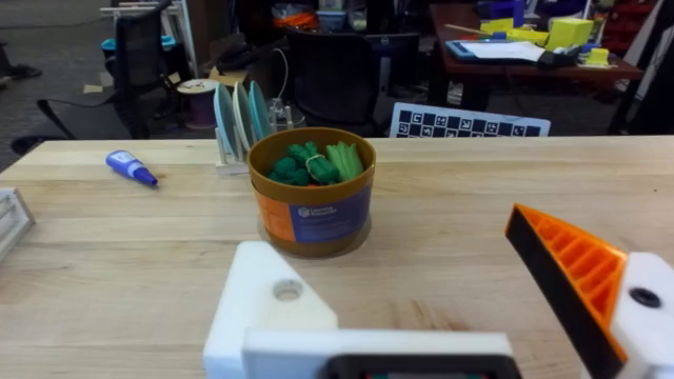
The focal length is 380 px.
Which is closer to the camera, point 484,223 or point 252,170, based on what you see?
point 252,170

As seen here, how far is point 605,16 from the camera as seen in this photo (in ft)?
4.94

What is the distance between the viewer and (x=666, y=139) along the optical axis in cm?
66.4

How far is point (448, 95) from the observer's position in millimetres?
2397

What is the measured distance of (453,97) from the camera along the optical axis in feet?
7.80

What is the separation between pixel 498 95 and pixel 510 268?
3266mm

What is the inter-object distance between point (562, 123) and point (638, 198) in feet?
8.81

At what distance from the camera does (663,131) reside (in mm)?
2179

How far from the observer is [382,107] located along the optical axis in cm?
179.7

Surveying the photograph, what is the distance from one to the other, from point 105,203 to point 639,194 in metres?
0.72

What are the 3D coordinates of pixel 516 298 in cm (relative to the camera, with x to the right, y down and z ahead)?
(17.8, 10.2, 37.4)

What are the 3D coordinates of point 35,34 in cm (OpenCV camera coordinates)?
(-361.7, -192.8, 464.3)

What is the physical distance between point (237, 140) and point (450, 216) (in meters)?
0.30

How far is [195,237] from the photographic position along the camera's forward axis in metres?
0.45

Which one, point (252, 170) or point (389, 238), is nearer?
point (252, 170)

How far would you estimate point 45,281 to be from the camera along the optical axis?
1.298 ft

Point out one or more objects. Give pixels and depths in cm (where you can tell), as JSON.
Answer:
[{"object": "bare white holder", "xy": [13, 223]}, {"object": "brown-orange bucket", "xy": [313, 217], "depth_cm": 38.4}, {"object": "small blue pen", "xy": [132, 166], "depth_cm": 55.6}]

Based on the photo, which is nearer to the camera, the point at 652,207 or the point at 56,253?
the point at 56,253
